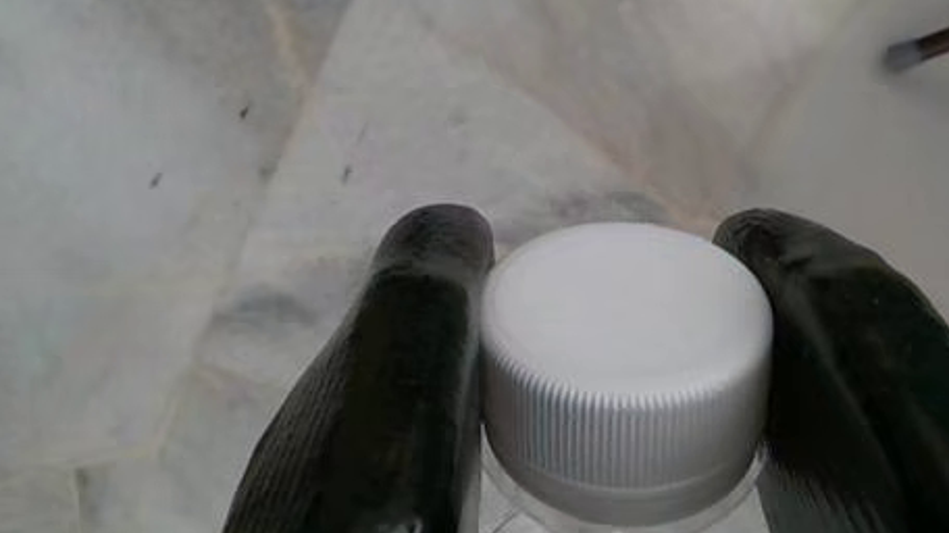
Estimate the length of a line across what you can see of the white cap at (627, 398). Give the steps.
Real size ≈ 3.0 cm
Edges: (627, 223), (627, 523)
Apparent size = 523 - 223 = 300 px
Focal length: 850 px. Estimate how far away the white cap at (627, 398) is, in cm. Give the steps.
Distance = focal length * real size / apparent size = 850 * 3.0 / 300 = 8.5 cm
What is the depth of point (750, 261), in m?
0.085
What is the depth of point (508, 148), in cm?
75.1
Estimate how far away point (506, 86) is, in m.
0.766
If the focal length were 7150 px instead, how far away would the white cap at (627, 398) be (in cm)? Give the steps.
Distance = focal length * real size / apparent size = 7150 * 3.0 / 300 = 71.5 cm
